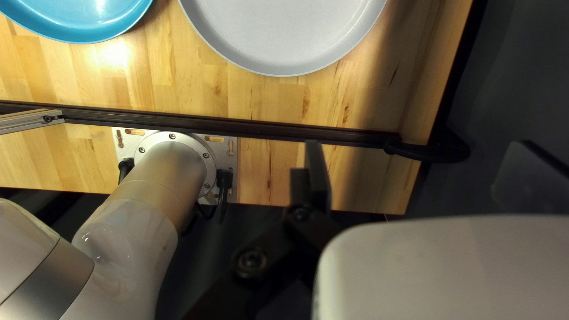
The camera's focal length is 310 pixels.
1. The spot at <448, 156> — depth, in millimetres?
Approx. 435 millimetres
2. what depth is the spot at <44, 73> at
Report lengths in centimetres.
Approx. 43.5 centimetres
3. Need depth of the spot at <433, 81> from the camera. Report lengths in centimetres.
Approx. 42.4 centimetres
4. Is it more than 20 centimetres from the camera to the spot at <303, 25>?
Yes
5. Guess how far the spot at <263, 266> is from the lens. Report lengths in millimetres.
Approx. 91 millimetres
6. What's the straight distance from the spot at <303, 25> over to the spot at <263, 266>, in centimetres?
Approx. 36.3 centimetres
